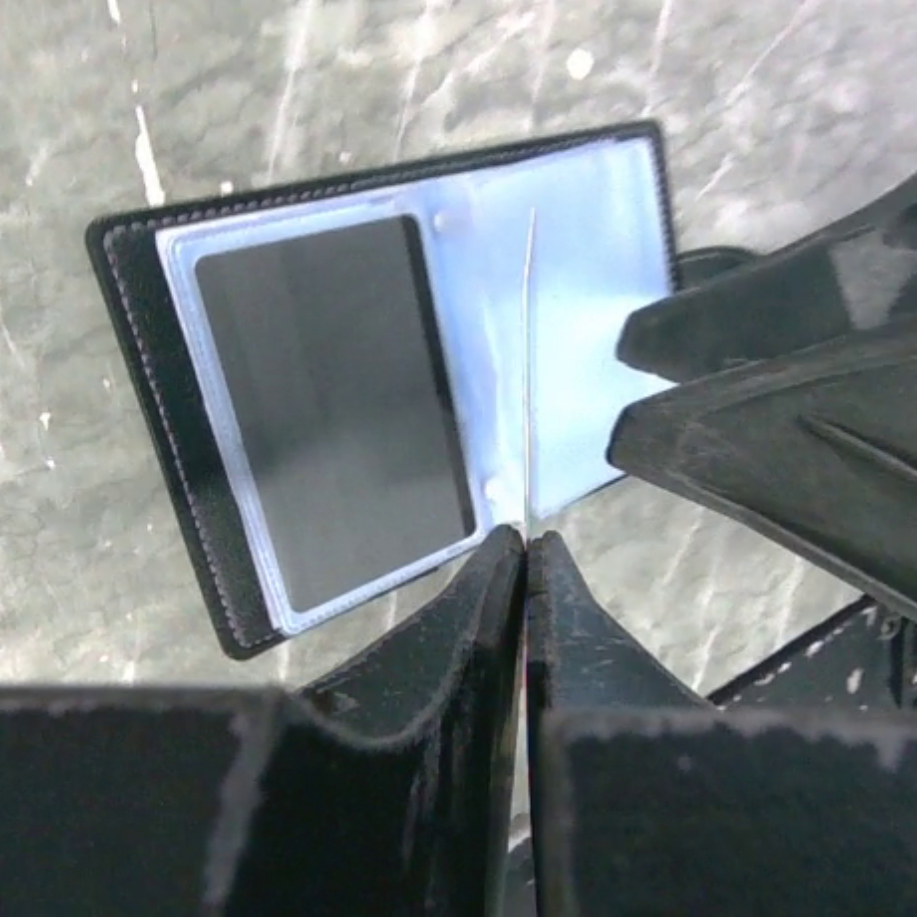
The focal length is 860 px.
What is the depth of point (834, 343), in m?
0.151
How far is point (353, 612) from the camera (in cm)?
22.7
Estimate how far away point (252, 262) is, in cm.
18.6
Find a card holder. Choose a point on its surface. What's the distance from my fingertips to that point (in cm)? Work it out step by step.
Where the fingertips would meet: at (526, 545), depth ≈ 14.9 cm
Card holder: at (367, 317), depth ≈ 20.4 cm
Ahead = object depth − fingertip depth = 20.4 − 14.9 = 5.5 cm
Right of the fingertips ≈ -4.0 cm
Down from the fingertips ≈ -4.7 cm
Distance = √(ahead² + right² + down²) = √(5.5² + (-4.0)² + (-4.7)²) = 8.3 cm
